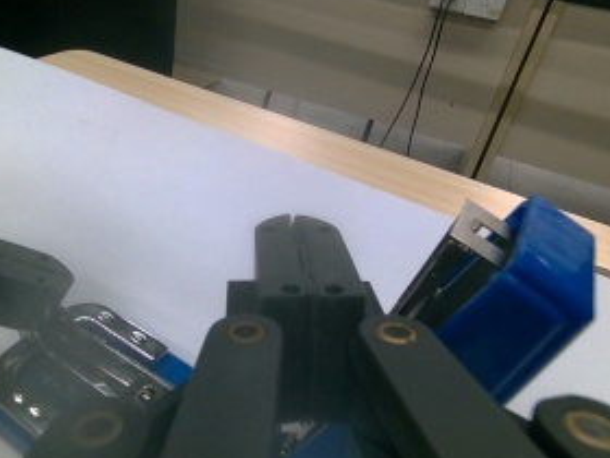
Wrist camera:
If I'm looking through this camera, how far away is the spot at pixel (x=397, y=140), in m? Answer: 1.450 m
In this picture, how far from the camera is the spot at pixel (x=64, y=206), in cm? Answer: 25.9 cm
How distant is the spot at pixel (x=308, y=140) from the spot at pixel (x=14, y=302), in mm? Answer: 302 mm
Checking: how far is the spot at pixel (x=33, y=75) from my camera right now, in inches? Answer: 15.3 in
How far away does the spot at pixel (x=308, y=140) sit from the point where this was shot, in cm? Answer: 41.2 cm
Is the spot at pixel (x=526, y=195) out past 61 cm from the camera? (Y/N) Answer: Y
